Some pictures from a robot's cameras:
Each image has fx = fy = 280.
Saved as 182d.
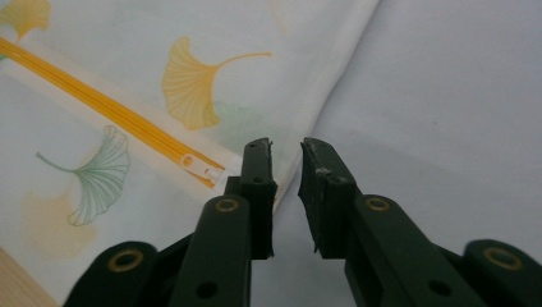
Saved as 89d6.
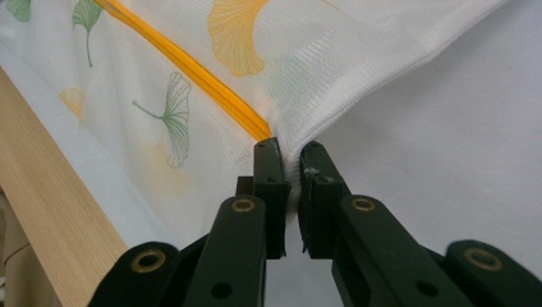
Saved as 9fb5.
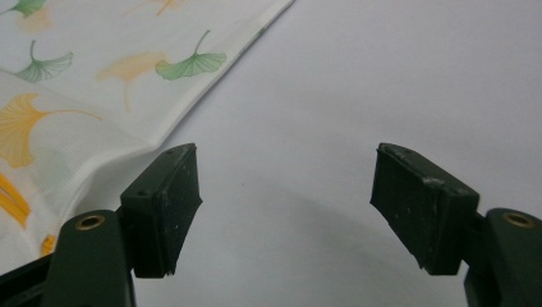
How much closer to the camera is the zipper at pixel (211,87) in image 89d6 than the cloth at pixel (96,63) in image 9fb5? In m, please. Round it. 0.07 meters
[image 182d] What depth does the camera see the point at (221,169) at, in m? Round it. 0.14 meters
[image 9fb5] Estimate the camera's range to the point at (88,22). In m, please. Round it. 0.25 meters
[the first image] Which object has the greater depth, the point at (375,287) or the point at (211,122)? the point at (211,122)
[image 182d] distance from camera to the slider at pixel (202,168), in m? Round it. 0.14 meters
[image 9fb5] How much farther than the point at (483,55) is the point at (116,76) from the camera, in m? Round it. 0.03 meters
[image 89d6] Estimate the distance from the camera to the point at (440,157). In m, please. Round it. 0.14 meters
